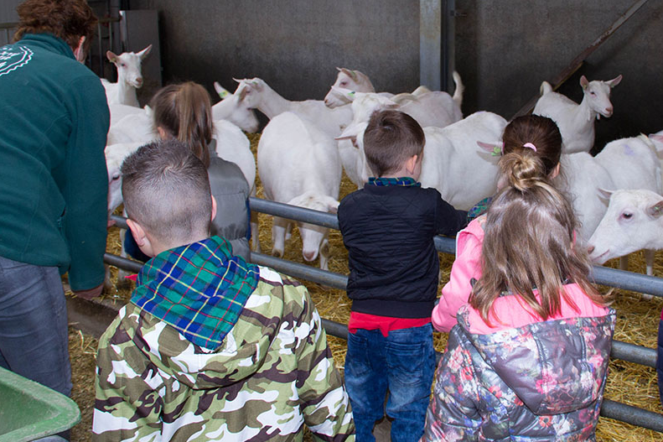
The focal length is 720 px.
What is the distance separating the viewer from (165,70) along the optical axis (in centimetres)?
1268

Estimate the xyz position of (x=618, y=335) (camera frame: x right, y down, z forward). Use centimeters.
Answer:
(175, 70, 438)

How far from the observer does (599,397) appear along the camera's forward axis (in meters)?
1.97

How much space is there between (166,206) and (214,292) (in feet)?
0.83

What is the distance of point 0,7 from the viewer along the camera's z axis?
12.6 metres

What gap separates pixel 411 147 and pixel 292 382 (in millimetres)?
1216

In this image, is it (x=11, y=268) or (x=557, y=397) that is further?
(x=11, y=268)

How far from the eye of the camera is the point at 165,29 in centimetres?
1242

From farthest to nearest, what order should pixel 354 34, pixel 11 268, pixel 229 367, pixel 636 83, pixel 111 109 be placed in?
pixel 354 34 > pixel 636 83 > pixel 111 109 > pixel 11 268 > pixel 229 367

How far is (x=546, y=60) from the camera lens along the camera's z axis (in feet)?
28.7

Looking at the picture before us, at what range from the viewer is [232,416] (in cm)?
183

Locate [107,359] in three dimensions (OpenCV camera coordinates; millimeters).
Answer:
(-537, 332, 1718)

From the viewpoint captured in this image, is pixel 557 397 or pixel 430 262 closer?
pixel 557 397

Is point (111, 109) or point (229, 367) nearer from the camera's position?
point (229, 367)

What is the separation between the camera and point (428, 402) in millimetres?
2937

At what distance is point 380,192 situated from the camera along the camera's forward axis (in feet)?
8.94

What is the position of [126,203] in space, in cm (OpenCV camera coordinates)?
(-52, -4, 183)

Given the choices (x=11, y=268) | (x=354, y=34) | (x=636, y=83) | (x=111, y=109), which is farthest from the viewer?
(x=354, y=34)

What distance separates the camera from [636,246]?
3795mm

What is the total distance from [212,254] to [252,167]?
3.74 m

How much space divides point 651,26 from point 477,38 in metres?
2.04

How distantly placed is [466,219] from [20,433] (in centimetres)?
177

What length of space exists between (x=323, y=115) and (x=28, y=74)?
5434 mm
